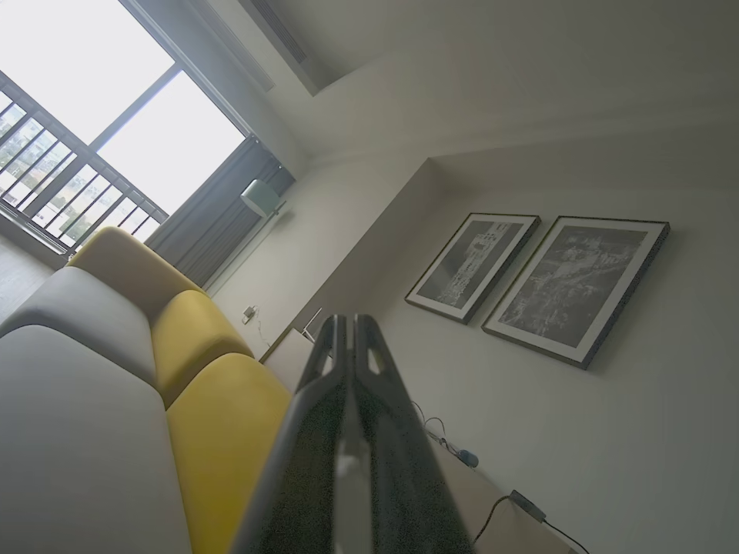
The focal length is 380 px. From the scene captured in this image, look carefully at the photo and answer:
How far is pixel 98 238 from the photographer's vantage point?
223.1cm

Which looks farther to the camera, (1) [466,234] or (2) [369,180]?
(2) [369,180]

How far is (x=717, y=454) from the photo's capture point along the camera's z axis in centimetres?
89.7

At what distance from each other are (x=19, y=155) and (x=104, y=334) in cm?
225.7

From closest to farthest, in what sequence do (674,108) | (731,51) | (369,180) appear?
(731,51) → (674,108) → (369,180)

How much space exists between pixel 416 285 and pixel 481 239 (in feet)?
1.241

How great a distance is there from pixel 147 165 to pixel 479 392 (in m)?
3.223

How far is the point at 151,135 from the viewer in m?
3.091

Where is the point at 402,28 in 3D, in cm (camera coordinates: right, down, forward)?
(14.3, -108.9, 162.3)

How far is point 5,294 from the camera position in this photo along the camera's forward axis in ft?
6.317

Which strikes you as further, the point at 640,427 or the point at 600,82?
the point at 600,82

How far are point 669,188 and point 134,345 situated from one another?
90.16 inches

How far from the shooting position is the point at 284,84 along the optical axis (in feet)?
8.417

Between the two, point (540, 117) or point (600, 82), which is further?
point (540, 117)

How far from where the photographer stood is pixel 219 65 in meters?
2.789

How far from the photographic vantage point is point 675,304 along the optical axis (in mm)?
1158

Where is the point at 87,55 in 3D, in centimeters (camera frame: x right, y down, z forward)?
(-222.1, -174.9, 271.1)

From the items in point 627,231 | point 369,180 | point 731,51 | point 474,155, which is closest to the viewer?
point 731,51

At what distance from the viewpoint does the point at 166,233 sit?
320.2cm

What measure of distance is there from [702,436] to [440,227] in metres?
1.409

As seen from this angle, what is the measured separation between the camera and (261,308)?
2.265 metres

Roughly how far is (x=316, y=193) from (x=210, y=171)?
4.055ft

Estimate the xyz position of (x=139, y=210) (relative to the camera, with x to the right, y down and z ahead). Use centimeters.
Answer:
(-202.1, -58.4, 316.6)
